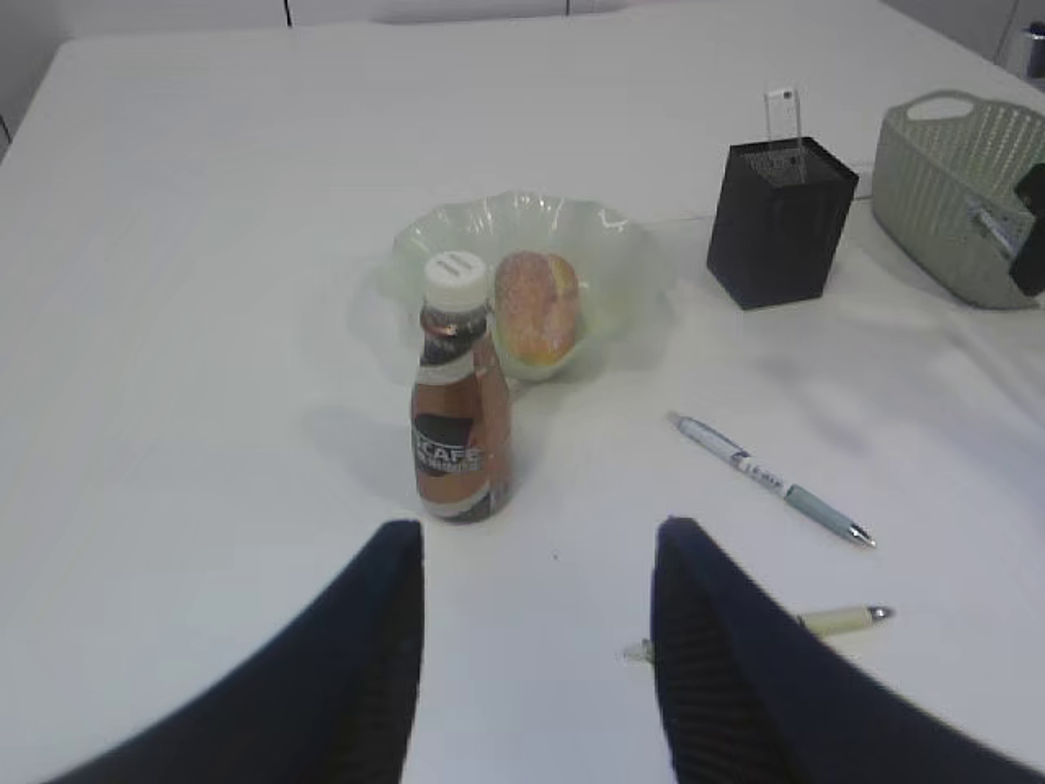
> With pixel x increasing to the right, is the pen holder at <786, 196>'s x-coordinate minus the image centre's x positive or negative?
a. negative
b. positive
b.
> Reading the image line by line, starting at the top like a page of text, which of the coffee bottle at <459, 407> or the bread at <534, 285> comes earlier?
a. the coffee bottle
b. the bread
b.
